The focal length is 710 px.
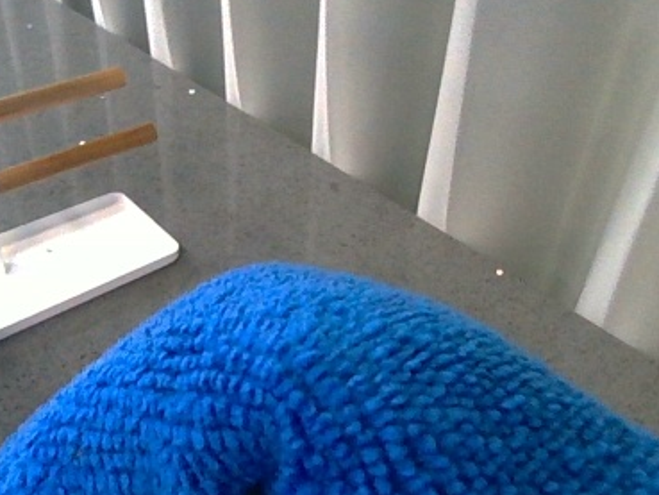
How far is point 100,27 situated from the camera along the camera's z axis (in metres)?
1.012

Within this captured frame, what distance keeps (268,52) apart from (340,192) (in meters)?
0.181

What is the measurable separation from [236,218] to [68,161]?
0.576 ft

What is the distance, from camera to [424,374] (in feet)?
0.239

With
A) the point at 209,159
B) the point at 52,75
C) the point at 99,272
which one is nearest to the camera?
the point at 99,272

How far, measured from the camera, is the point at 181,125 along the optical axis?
2.564ft

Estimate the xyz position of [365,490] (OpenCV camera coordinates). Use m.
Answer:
(0.003, 0.023, 0.065)

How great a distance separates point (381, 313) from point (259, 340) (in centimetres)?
1.4

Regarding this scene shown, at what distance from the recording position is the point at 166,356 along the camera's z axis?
0.083 meters

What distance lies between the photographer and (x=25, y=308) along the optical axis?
1.706 feet

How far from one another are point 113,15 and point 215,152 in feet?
1.243

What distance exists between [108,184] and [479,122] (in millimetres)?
347

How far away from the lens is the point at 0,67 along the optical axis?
2.925 ft

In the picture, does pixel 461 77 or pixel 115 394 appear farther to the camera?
pixel 461 77

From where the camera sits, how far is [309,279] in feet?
0.286

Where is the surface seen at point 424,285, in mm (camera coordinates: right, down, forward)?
(75, 31, 577)

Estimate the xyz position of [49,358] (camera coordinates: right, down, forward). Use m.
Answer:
(-0.197, 0.078, 0.484)

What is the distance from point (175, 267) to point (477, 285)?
245 millimetres

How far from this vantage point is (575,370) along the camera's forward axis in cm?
50.9

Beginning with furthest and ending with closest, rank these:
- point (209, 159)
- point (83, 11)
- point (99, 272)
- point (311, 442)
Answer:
point (83, 11)
point (209, 159)
point (99, 272)
point (311, 442)

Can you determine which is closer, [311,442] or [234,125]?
[311,442]

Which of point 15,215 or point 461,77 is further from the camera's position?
point 15,215

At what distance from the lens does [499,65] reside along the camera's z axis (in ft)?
1.741
